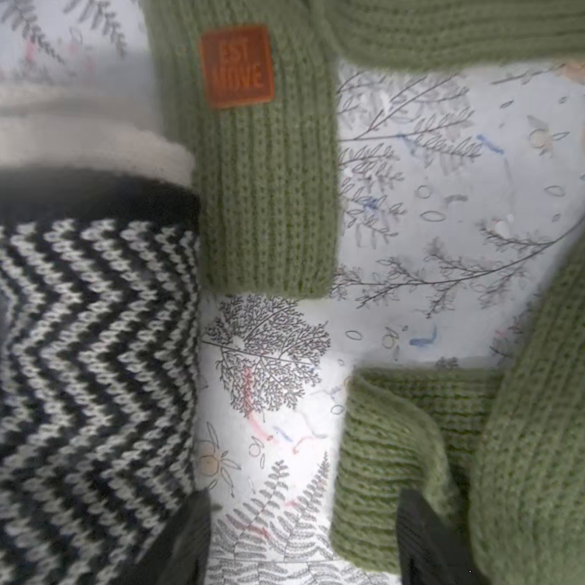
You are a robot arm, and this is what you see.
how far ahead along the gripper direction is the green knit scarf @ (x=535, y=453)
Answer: approximately 4.6 cm
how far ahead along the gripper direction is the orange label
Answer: approximately 13.2 cm
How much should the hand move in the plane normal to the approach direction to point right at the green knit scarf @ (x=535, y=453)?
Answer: right 9.4 cm, then down 3.0 cm
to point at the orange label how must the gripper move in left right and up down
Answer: left 3.3 cm, then up 10.8 cm
